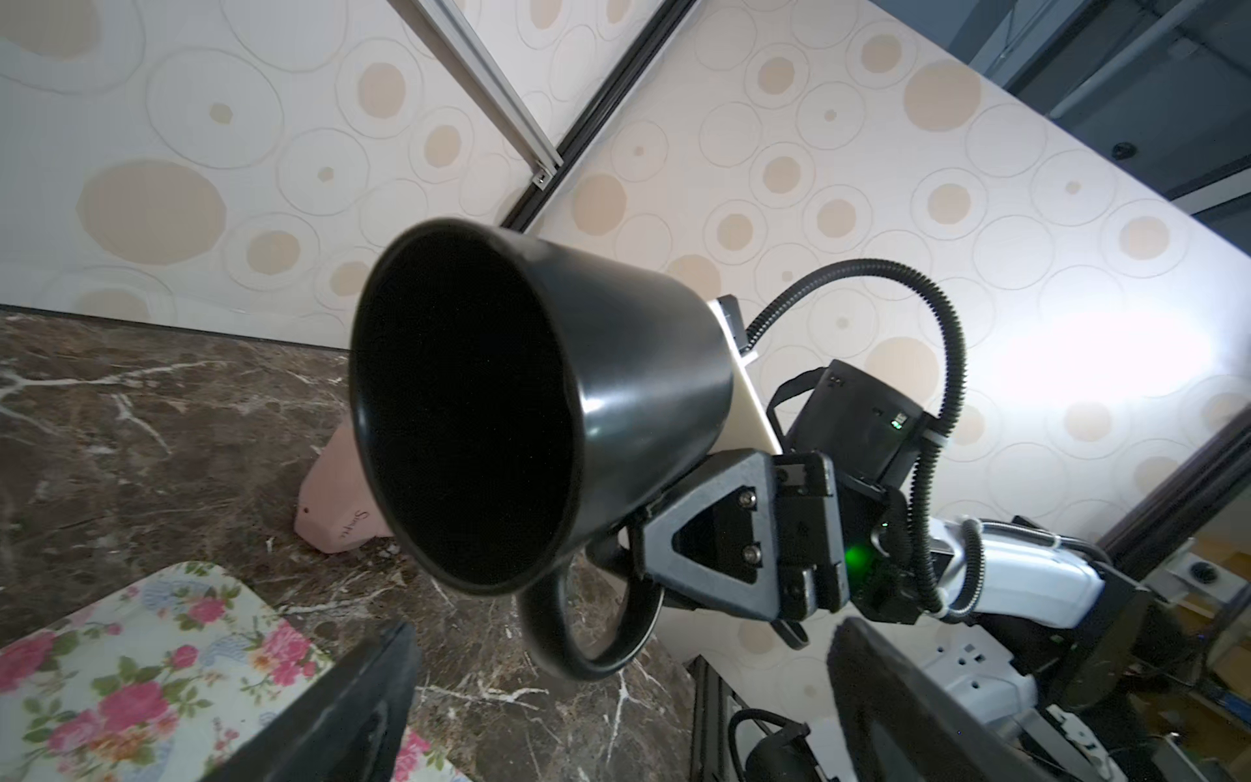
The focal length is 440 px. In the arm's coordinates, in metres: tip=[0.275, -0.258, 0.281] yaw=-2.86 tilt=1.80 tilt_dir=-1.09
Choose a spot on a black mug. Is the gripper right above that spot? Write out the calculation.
Black mug: pixel (580, 360)
Going straight down, the gripper lands: below the image
Gap right in the image ≈ -0.043 m
Gap up in the image ≈ 0.000 m
Image right, in the arm's axes = (cos(yaw), sin(yaw)) = (cos(-2.86), sin(-2.86)) = (-0.961, -0.278)
Image up, in the arm's axes = (-sin(yaw), cos(yaw)) = (0.278, -0.961)
Move = gap right × image right + gap up × image up = -0.043 × (-0.961, -0.278) + 0.000 × (0.278, -0.961) = (0.041, 0.012) m
New position = tip + move = (0.275, -0.258) + (0.041, 0.012) = (0.316, -0.246) m
Length of the move = √(0.041² + 0.012²) = 0.043 m
Lined up (within 0.02 m)? 0.043 ≥ 0.02, so no
